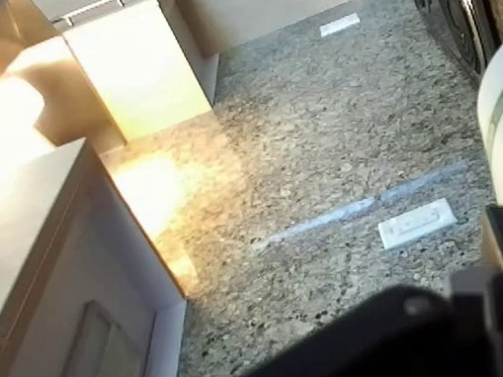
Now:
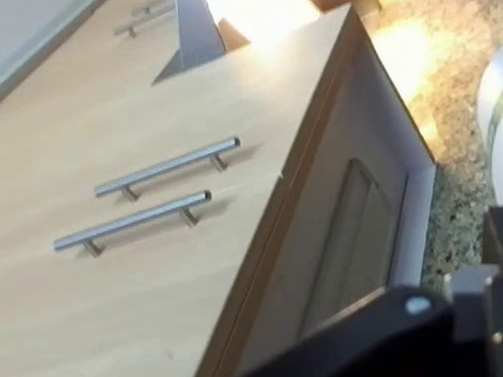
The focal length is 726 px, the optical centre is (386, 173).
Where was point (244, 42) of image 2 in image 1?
out of view
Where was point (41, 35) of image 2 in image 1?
out of view
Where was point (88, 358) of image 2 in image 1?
out of view
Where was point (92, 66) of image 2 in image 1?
out of view
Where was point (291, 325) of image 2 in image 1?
out of view
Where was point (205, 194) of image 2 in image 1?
out of view
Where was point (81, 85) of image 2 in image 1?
out of view
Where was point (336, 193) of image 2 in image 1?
[67, 340]
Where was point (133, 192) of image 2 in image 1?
out of view
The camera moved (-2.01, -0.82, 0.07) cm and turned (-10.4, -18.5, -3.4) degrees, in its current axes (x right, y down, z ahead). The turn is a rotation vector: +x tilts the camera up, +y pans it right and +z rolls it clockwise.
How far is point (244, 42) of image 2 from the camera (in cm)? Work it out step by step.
Match in image 1: out of view, so can't triangulate
Depth: about 131.5 cm
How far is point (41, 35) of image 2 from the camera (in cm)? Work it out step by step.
Match in image 1: out of view, so can't triangulate
Depth: about 187.3 cm
